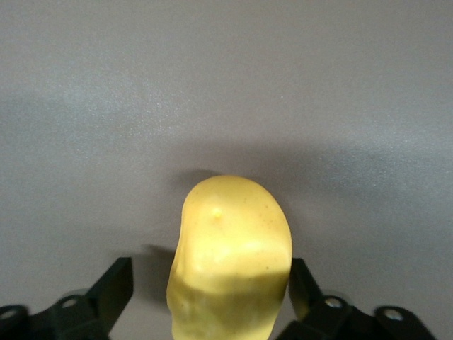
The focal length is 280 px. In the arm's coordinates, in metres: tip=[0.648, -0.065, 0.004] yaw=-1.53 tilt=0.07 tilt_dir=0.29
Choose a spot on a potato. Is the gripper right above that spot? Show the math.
Potato: pixel (231, 262)
Where the gripper would land: (211, 276)
Gap right in the image ≈ 0.012 m
Gap up in the image ≈ 0.025 m
Image right, in the arm's axes = (cos(yaw), sin(yaw)) = (cos(-1.53), sin(-1.53)) = (0.041, -0.999)
Image up, in the arm's axes = (-sin(yaw), cos(yaw)) = (0.999, 0.041)
Move = gap right · image right + gap up · image up = 0.012 · (0.041, -0.999) + 0.025 · (0.999, 0.041) = (0.025, -0.011) m
Target = tip + move = (0.648, -0.065) + (0.025, -0.011) = (0.673, -0.076) m
Length of the move = √(0.025² + (-0.011)²) = 0.027 m
Lined up (within 0.02 m)? 0.027 ≥ 0.02, so no
